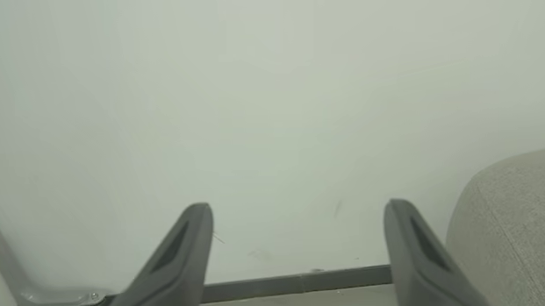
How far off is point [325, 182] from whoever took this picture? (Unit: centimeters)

82.7 cm

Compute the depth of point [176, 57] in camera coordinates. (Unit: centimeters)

77.6 cm

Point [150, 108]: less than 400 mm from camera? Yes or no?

no

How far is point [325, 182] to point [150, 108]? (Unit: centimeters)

34.8 cm

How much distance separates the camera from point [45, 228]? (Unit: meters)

0.942 m

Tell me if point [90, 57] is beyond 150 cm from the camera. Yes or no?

no

